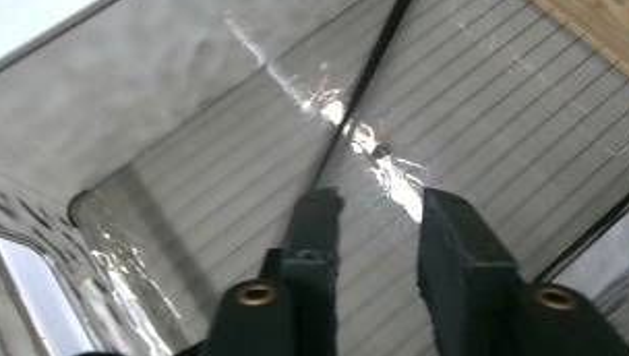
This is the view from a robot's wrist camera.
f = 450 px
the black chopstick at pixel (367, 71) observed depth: 21.9 cm
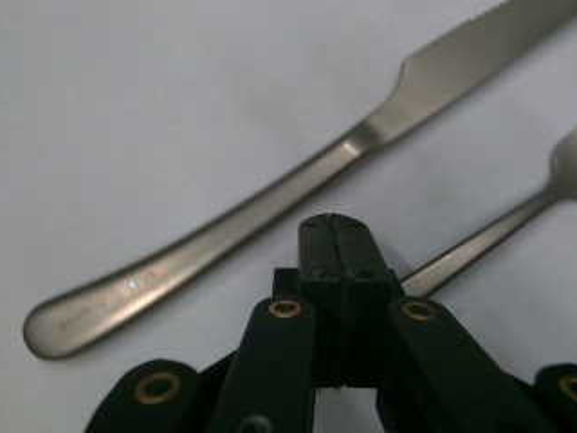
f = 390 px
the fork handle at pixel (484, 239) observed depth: 10.8 cm
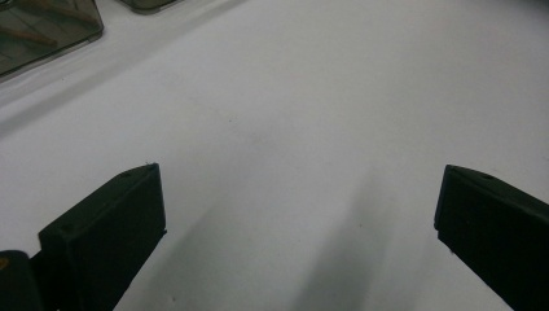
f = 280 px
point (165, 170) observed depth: 12.2 cm
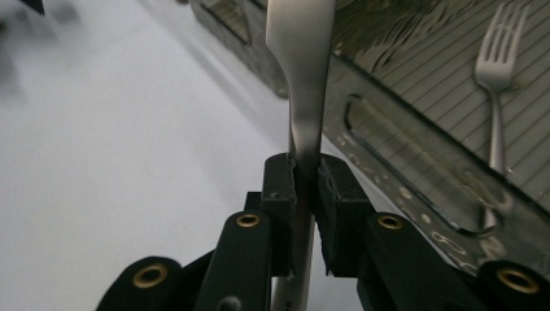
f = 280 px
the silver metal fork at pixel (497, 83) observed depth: 20.1 cm
